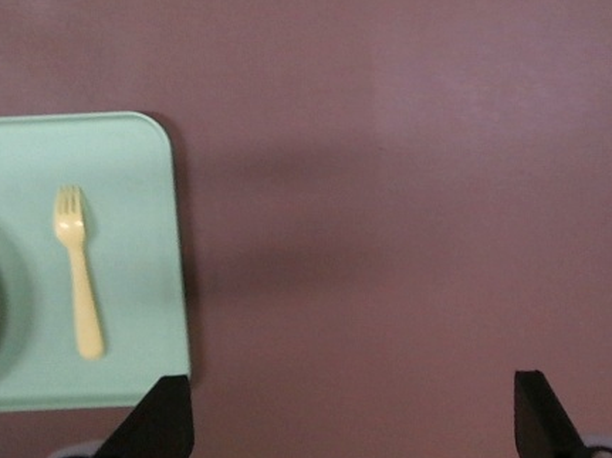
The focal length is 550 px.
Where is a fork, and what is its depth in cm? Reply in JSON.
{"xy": [68, 200], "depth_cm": 48.3}
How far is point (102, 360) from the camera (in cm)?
50.0
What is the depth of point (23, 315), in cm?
49.6
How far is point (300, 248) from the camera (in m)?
0.49
